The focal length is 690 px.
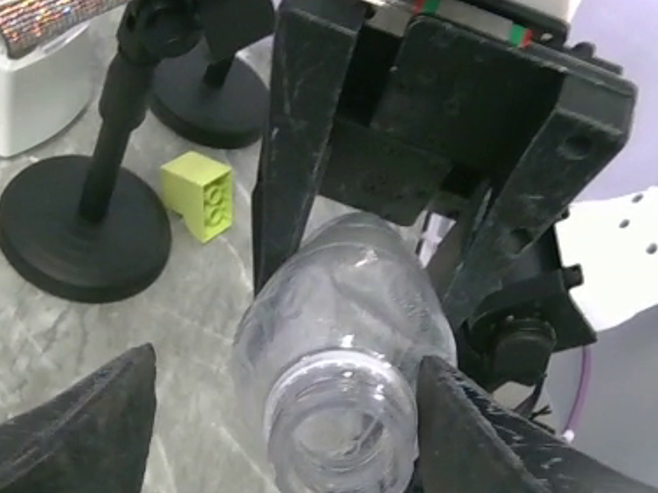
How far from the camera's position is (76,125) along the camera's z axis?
0.492 m

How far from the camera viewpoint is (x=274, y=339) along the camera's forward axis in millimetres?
158

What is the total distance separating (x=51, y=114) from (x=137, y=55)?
0.163 m

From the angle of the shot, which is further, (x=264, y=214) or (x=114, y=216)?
(x=114, y=216)

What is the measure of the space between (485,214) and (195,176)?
0.998 ft

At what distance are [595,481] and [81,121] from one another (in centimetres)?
48.1

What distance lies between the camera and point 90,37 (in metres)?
0.470

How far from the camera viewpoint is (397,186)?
0.236m

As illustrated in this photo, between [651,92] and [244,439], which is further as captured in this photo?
[651,92]

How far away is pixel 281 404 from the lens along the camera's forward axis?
0.134 metres

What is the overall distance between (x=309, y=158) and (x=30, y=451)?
4.76 inches

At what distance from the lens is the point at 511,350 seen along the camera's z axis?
407 millimetres

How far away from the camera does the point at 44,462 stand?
0.085 meters

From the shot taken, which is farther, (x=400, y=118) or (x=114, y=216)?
(x=114, y=216)

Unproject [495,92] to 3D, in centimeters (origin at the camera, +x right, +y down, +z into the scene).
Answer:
(4.4, -4.1, 18.5)

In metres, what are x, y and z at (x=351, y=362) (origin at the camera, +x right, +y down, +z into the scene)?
(0.005, 0.023, 0.138)

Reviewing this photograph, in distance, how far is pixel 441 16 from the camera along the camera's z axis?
0.566 feet

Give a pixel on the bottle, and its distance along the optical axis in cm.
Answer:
[343, 300], 16.0 cm
